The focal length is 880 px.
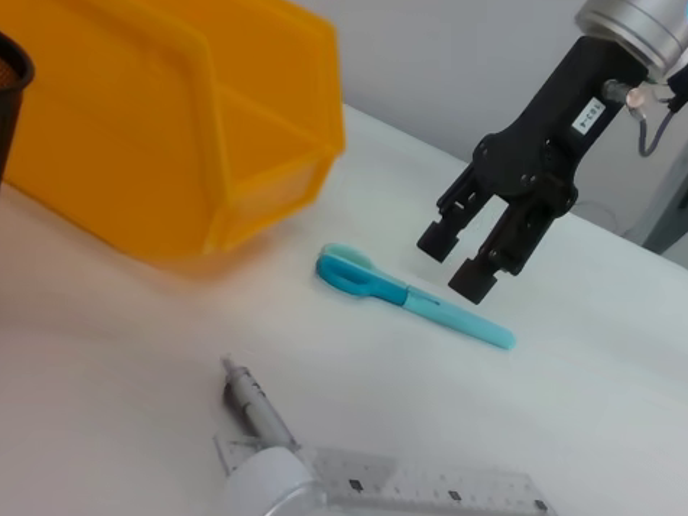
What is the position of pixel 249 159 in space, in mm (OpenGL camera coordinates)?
(-55, 57, -508)

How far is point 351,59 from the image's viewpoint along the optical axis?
815 millimetres

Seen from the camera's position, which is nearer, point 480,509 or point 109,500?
point 109,500

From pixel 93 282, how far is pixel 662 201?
184.8cm

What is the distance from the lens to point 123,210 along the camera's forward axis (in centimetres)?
41.4

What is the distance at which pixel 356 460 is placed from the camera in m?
0.35

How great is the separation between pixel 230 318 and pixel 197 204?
59mm

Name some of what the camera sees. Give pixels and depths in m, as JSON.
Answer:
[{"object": "bin", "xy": [169, 129], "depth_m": 0.385}]

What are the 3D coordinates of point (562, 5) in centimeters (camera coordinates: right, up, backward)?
(19.1, 22.1, -76.7)

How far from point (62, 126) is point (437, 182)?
1.177ft

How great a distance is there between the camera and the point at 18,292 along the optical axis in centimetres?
37.0

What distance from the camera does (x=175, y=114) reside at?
1.248 ft

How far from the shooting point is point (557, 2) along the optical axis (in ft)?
2.52

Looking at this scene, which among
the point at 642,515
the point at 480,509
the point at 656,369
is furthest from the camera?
the point at 656,369

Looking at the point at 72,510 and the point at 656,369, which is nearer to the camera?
the point at 72,510

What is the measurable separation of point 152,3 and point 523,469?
326 millimetres

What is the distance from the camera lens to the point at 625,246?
0.76 metres

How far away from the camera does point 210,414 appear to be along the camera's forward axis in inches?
13.88
